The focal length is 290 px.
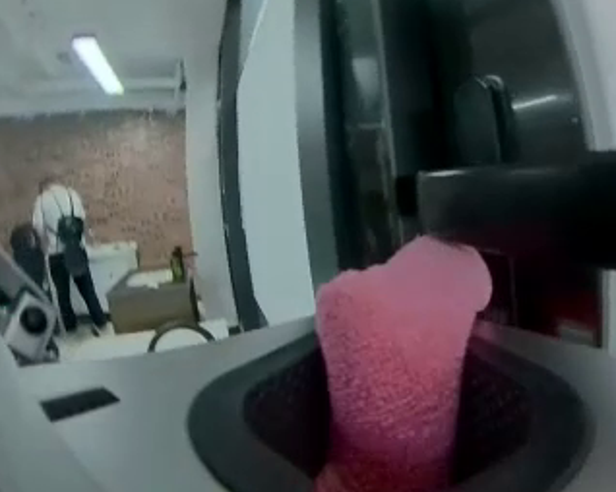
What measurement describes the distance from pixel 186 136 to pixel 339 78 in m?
2.782

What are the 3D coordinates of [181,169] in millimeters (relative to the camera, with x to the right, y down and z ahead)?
(-1706, -930, 3857)

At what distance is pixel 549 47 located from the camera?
0.072 meters

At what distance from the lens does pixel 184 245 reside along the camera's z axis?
3.988 meters

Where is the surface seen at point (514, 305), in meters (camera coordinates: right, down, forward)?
(0.091, 0.032, 0.117)

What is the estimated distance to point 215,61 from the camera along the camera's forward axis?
2471 mm

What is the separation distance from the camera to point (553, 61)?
73 millimetres

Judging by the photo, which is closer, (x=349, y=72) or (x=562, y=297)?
(x=562, y=297)

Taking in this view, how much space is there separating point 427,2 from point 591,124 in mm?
119

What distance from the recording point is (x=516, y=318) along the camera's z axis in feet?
0.383

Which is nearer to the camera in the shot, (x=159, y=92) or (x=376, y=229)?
(x=376, y=229)

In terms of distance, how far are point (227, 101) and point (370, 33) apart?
1806 mm

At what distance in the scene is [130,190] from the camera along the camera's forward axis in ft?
12.163

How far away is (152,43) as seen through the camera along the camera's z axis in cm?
251.3

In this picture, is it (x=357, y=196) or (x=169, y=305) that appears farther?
(x=169, y=305)

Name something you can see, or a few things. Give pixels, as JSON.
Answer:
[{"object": "pink cloth", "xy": [396, 396]}]

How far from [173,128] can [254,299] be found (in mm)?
2999

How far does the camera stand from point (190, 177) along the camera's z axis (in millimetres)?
2623
